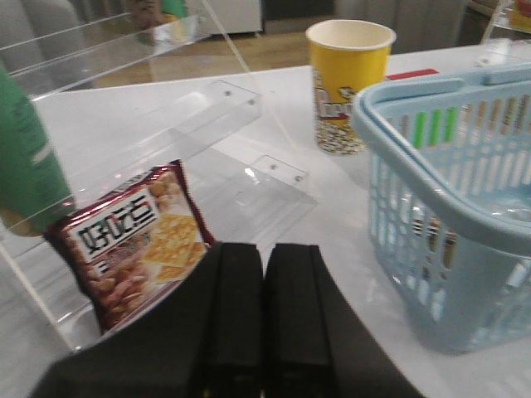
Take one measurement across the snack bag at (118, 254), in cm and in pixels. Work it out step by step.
Actual span ≈ 13.3 cm
Edges: (77, 280), (196, 208)
Span in the image = √((196 - 77)² + (280 - 208)²) = 139 px
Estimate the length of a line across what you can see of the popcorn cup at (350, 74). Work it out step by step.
Actual span ≈ 19.7 cm
Edges: (350, 20), (350, 153)
Span in the image = 153 - 20 = 133 px
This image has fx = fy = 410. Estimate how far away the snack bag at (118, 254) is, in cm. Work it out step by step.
Depth = focal length × actual span / span in the image = 410 × 13.3 / 139 = 39.2 cm
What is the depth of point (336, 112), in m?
0.597
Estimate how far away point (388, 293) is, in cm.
43.4
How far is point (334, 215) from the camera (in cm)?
53.5
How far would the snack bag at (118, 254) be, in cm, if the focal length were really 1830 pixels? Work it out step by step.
Depth = focal length × actual span / span in the image = 1830 × 13.3 / 139 = 175.1 cm
